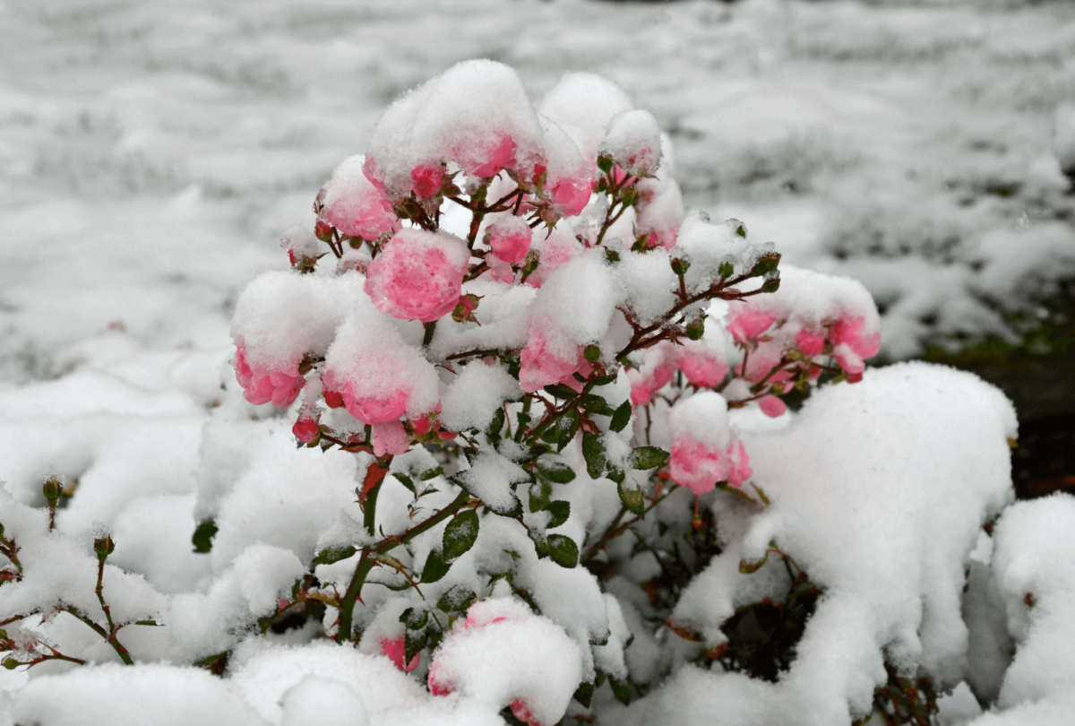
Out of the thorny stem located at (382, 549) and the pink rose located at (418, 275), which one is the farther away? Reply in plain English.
It's the thorny stem.
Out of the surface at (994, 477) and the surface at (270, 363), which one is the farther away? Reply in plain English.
It's the surface at (994, 477).
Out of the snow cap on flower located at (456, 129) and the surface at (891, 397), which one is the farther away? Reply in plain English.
It's the surface at (891, 397).
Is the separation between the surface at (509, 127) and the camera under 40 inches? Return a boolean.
True
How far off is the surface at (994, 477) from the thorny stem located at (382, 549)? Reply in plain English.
I get 18.2 inches.
